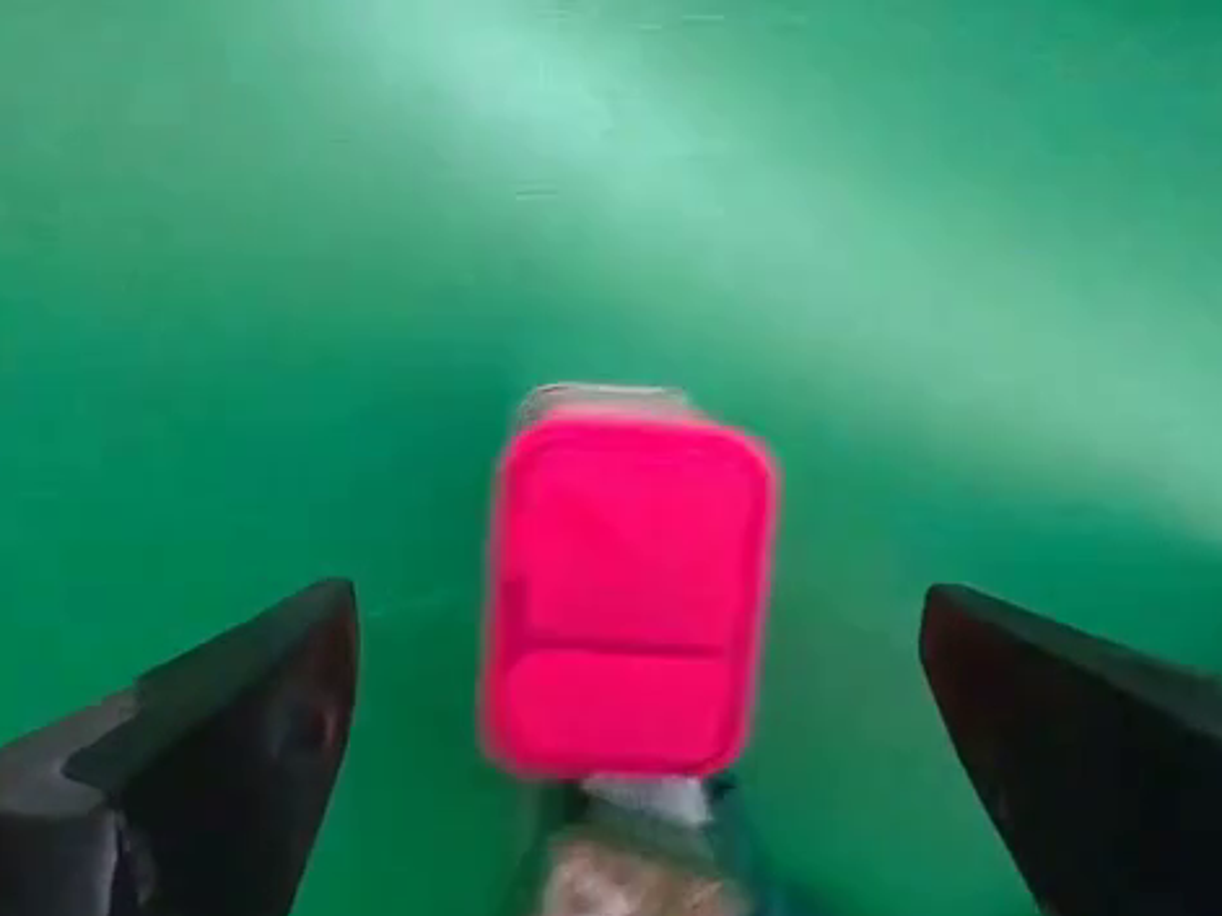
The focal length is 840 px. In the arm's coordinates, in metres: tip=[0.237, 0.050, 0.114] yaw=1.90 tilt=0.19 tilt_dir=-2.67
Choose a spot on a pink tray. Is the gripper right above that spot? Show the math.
Pink tray: at (636, 507)
Going straight down, the gripper lands at: (627, 537)
Gap right in the image ≈ 0.001 m
Gap up in the image ≈ 0.006 m
Image right, in the arm's axes = (cos(yaw), sin(yaw)) = (cos(1.90), sin(1.90)) = (-0.323, 0.946)
Image up, in the arm's axes = (-sin(yaw), cos(yaw)) = (-0.946, -0.323)
Move = gap right * image right + gap up * image up = 0.001 * (-0.323, 0.946) + 0.006 * (-0.946, -0.323) = (-0.006, -0.001) m
New position = tip + move = (0.237, 0.050) + (-0.006, -0.001) = (0.231, 0.049) m
Length of the move = sqrt((-0.006)^2 + (-0.001)^2) = 0.006 m
Lined up (within 0.02 m)? 0.006 < 0.02, so yes
